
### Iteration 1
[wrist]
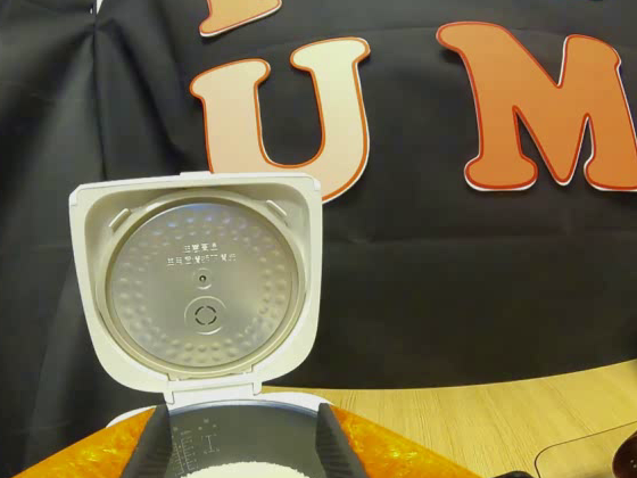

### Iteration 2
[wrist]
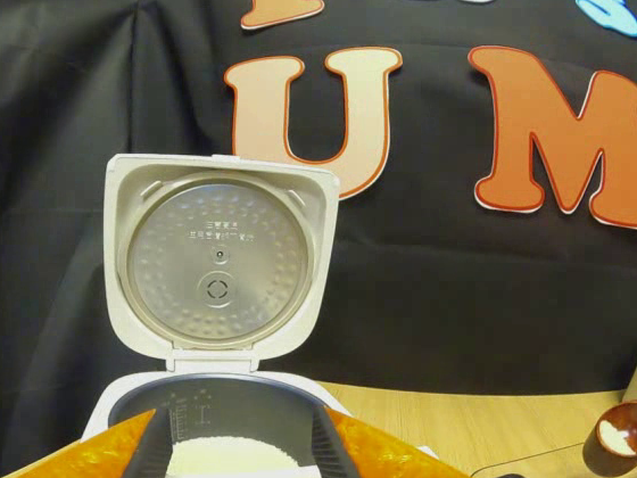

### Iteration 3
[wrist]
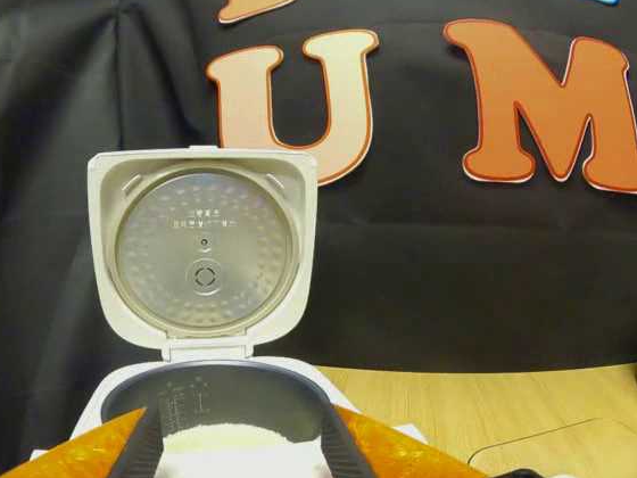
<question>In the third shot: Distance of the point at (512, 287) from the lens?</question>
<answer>Measured from the camera, the point at (512, 287) is 54.4 cm away.</answer>
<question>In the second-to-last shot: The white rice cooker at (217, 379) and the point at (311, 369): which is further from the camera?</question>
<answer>Out of the white rice cooker at (217, 379) and the point at (311, 369), the one further from the camera is the point at (311, 369).</answer>
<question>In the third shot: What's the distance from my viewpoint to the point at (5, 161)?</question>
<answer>The z-distance from the camera to the point at (5, 161) is 49.4 cm.</answer>
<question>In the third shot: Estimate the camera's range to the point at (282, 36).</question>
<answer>The depth of the point at (282, 36) is 59.3 cm.</answer>
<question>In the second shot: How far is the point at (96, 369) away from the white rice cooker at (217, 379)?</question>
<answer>Straight-line distance, the point at (96, 369) to the white rice cooker at (217, 379): 46.5 cm.</answer>
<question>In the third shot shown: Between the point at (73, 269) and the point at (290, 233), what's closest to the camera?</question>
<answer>Between the point at (73, 269) and the point at (290, 233), the one that comes first in depth is the point at (290, 233).</answer>
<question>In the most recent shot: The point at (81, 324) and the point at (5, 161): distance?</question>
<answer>The point at (81, 324) and the point at (5, 161) sit about 42.4 cm from each other.</answer>
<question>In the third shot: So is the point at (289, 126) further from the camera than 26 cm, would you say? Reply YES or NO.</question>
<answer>YES.</answer>
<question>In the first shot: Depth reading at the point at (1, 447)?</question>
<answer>The z-distance from the camera to the point at (1, 447) is 36.2 cm.</answer>
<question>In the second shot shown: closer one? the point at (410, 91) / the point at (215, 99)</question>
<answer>From the camera's viewpoint, the closer of the point at (410, 91) and the point at (215, 99) is the point at (410, 91).</answer>
